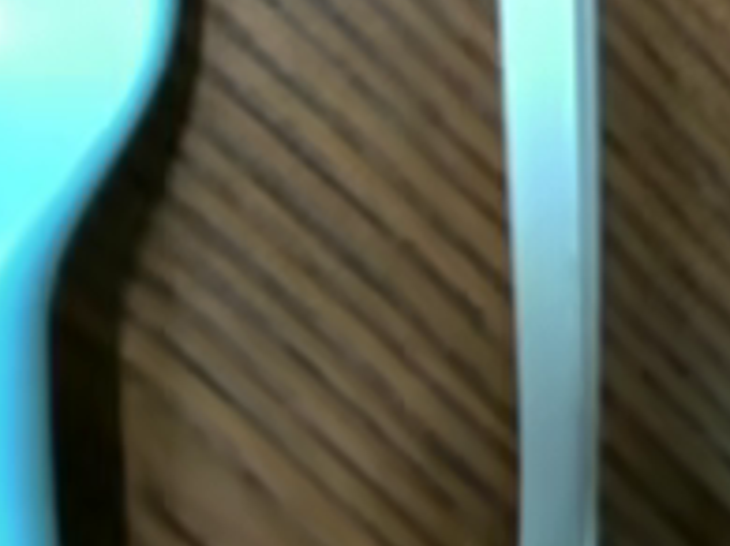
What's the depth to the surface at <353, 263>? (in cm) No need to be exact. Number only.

9

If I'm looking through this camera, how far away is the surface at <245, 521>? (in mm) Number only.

96

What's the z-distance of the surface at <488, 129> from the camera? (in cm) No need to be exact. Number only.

9

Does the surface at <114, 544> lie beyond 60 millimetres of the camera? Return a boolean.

true

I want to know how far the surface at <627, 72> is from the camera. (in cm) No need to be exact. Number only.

9

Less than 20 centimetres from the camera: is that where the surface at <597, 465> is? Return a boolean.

true

